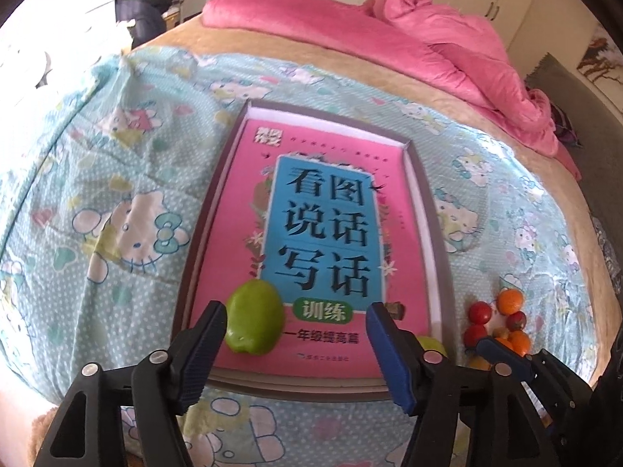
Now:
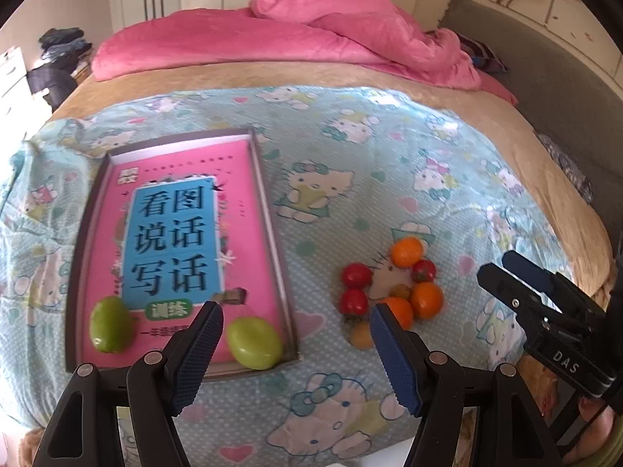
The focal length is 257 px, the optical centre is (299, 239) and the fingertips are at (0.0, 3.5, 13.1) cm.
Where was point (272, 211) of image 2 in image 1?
[432, 233]
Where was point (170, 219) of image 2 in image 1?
[328, 206]
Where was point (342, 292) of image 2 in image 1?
[467, 325]
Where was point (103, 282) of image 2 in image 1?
[232, 255]
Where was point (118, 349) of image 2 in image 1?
[263, 348]
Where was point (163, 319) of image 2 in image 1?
[315, 321]
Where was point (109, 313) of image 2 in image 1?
[269, 303]
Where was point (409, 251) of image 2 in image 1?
[515, 300]
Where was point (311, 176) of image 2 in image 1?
[449, 206]
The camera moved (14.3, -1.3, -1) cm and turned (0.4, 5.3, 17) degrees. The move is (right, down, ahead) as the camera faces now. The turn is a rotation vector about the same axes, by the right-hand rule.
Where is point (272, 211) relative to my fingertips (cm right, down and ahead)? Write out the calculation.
Same point in image 1: (432, 233)
Lens distortion: too large to triangulate
Estimated depth: about 26.7 cm
Right of the camera = (x - centre x) * depth / focal length = (272 - 299) * 26.7 / 257 = -2.8 cm
Down from the camera = (y - centre y) * depth / focal length = (211 - 239) * 26.7 / 257 = -2.9 cm
Offset = (right, down, depth) - fingertips = (-2.8, -2.9, 26.7) - (0.0, 3.5, 13.1) = (-2.8, -6.4, 13.6) cm
Is that point where the fingertips would close? no
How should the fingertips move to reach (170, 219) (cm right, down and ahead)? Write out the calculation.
Same point in image 1: (328, 206)
Lens distortion: too large to triangulate
Estimated depth: about 26.8 cm
Right of the camera: about -14.8 cm
Down from the camera: about -2.2 cm
Offset = (right, down, depth) - fingertips = (-14.8, -2.2, 26.8) - (0.0, 3.5, 13.1) = (-14.8, -5.7, 13.7) cm
Is that point where the fingertips would close? no
